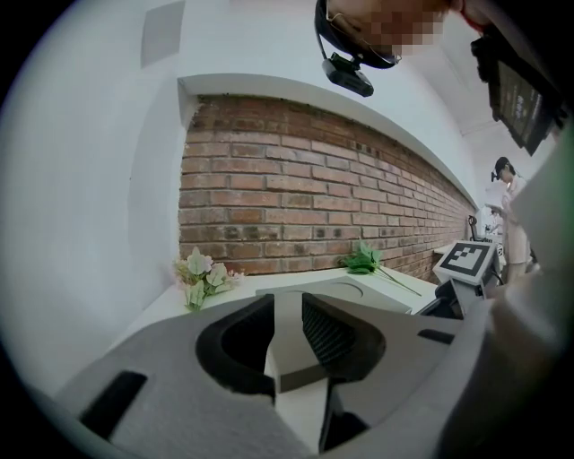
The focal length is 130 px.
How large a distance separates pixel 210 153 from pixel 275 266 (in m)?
0.46

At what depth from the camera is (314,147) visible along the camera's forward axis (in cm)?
49.3

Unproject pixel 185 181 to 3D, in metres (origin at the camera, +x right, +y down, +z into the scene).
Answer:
(-0.344, -0.160, 0.382)

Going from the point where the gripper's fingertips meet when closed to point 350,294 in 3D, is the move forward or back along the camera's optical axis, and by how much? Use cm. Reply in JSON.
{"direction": "forward", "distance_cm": 13.1}

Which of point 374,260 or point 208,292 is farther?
point 374,260

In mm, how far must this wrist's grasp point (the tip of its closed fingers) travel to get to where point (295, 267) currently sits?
391

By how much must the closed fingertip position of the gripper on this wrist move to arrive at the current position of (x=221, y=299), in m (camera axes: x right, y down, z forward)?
(-0.165, 0.120, 0.176)

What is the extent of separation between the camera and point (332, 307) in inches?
2.89

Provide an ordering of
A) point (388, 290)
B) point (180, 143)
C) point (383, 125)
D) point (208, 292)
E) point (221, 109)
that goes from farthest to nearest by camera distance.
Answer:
point (383, 125)
point (221, 109)
point (180, 143)
point (388, 290)
point (208, 292)

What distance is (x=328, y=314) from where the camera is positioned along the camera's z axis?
6.8cm

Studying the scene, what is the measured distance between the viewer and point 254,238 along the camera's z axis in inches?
17.65

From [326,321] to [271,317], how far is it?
1.75 inches

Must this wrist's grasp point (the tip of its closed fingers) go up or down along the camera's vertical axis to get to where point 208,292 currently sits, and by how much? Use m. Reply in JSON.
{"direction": "down", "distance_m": 0.101}

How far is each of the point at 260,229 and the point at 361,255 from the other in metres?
0.38

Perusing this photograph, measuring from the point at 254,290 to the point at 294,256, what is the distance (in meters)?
0.20

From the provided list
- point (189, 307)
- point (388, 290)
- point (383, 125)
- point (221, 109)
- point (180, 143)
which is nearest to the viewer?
point (189, 307)

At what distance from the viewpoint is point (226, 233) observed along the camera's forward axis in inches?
16.73

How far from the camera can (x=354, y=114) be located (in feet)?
1.47

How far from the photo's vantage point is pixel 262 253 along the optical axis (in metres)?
0.46

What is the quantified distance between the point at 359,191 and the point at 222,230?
1.897 feet

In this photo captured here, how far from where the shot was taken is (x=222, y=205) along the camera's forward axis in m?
0.42

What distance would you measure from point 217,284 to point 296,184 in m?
0.41

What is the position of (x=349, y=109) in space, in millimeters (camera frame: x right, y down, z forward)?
(261, -497, 426)

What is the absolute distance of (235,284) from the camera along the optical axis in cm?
35.6

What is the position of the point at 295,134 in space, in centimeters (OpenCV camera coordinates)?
(3.5, -37.5, 47.1)

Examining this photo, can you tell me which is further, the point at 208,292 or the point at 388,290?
the point at 388,290
